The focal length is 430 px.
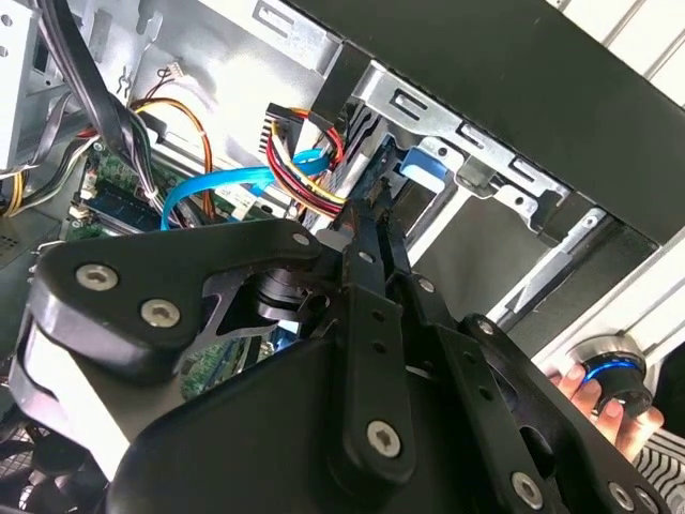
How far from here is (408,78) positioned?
0.124 meters

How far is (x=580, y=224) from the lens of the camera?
152 millimetres

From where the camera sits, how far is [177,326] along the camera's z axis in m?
0.069

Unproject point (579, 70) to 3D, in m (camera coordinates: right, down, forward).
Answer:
(0.069, -0.053, 0.121)

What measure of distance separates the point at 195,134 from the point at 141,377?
271 mm

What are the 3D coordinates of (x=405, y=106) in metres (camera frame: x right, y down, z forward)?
(0.020, -0.046, 0.132)

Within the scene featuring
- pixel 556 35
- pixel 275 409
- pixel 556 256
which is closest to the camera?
pixel 275 409

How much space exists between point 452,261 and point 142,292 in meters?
0.229

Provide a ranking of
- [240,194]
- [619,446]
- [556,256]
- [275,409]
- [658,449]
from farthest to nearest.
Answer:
[658,449] → [619,446] → [240,194] → [556,256] → [275,409]

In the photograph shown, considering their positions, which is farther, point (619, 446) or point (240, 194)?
point (619, 446)

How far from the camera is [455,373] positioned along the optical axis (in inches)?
3.37

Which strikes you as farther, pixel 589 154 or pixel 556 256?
pixel 556 256

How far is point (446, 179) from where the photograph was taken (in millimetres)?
152

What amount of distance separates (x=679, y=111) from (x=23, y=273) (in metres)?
0.394

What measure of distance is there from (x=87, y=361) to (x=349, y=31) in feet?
0.339

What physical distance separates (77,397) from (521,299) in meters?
0.154

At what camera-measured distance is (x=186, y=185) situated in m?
0.196

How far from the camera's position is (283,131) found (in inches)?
6.47

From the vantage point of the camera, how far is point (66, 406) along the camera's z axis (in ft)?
0.224

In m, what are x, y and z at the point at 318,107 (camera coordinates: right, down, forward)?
(-0.007, -0.046, 0.134)

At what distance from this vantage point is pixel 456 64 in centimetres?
12.1

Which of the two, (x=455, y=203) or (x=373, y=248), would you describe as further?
(x=455, y=203)
